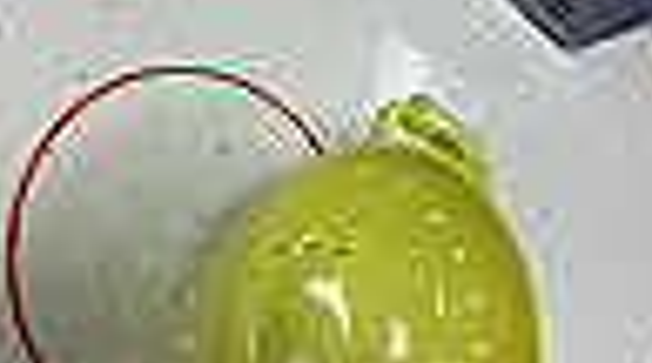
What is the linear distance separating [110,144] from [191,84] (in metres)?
0.036

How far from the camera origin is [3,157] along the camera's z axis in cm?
16.1

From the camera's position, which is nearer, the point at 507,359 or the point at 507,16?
the point at 507,359

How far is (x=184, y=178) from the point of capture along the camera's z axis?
0.195 meters

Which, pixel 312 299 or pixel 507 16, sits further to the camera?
pixel 507 16

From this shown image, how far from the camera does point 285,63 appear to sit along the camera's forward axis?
23.0 centimetres

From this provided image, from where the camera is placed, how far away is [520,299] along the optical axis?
0.208m

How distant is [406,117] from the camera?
0.657 feet

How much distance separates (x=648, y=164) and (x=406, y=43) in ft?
0.714

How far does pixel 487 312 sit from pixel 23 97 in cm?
16.2

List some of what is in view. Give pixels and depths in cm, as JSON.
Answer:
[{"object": "yellow-green bowl", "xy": [379, 332], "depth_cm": 21.1}]

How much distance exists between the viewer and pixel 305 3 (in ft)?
0.789

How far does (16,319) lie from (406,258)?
0.124m

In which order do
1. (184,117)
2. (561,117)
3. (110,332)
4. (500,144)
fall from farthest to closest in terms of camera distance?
(561,117)
(500,144)
(184,117)
(110,332)

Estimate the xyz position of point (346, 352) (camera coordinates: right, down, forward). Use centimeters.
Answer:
(0.7, 5.9, 20.7)

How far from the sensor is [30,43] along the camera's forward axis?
170mm

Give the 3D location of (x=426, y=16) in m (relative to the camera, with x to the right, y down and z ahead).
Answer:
(0.046, -0.076, 0.288)

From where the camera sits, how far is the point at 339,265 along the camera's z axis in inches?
8.22
